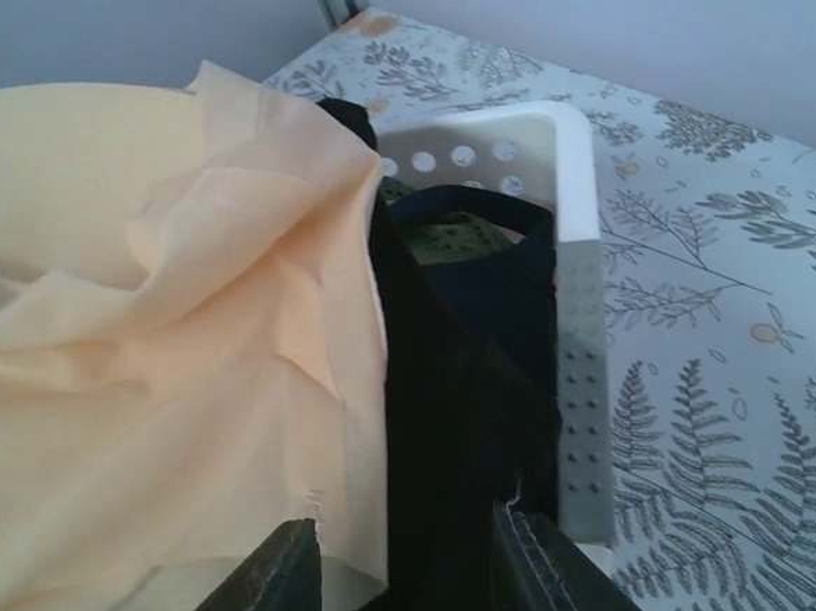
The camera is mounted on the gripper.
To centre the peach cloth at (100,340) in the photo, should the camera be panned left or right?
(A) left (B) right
A
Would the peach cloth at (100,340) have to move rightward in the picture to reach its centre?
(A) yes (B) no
A
